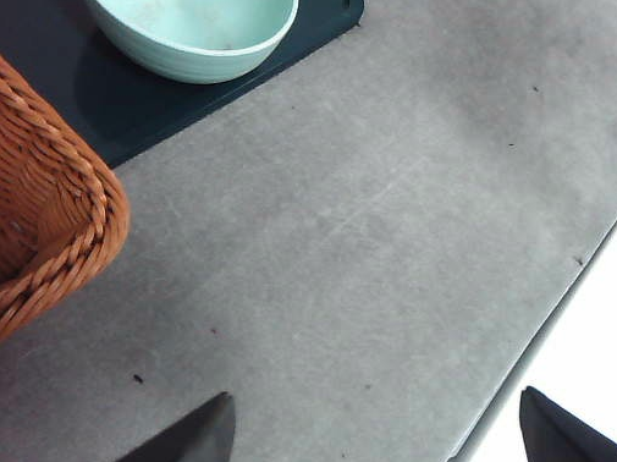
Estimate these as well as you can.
Operator: With respect to the rectangular tray @ (124, 109), does the pale teal bowl @ (194, 29) appear down or up in the frame?
Robot: up
Operator: right or left: which way should the rectangular tray @ (124, 109) be moved, in this photo, to come into line with the gripper?
Robot: right
Operator: Does shifting the pale teal bowl @ (194, 29) leftward increase its distance from the gripper? (yes/no)
Robot: Yes.
